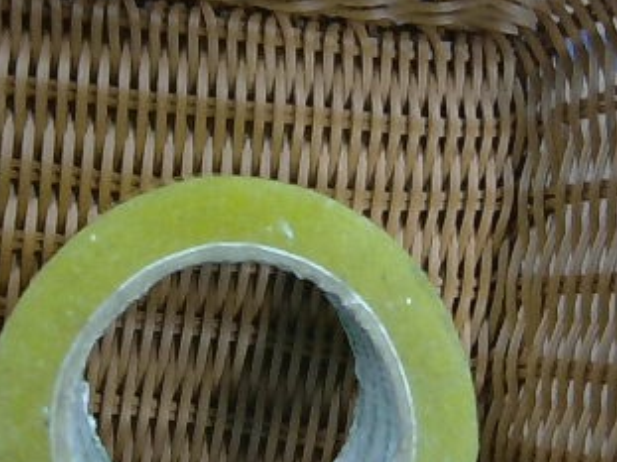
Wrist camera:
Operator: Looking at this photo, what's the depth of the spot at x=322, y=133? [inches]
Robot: 10.1 inches.
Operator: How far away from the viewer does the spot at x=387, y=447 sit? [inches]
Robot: 9.0 inches.
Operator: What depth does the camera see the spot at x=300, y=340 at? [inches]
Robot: 10.2 inches.
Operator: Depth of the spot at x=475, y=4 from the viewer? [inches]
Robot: 9.8 inches.
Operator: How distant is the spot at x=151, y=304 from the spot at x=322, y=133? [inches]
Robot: 2.6 inches.
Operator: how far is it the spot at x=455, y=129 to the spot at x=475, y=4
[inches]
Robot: 1.4 inches.
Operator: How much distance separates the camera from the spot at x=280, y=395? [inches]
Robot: 10.2 inches.
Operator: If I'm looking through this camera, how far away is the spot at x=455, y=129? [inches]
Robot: 10.2 inches.
